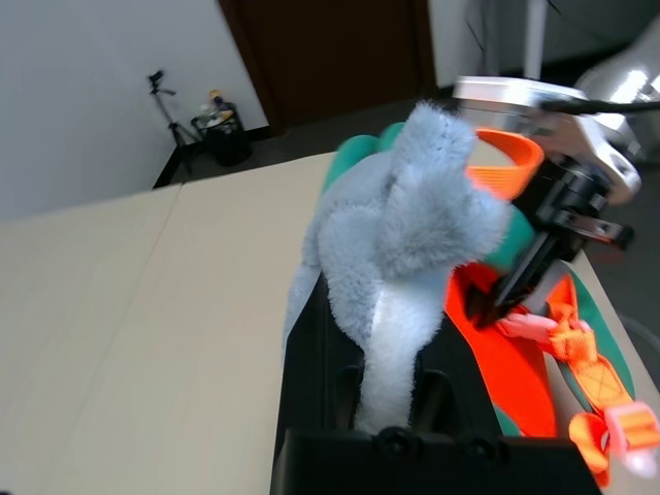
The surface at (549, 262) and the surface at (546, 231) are 21 millimetres apart.
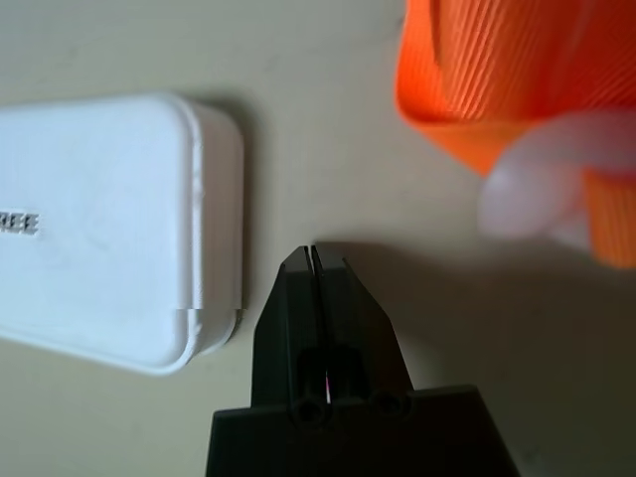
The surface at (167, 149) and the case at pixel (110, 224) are 36 millimetres apart.
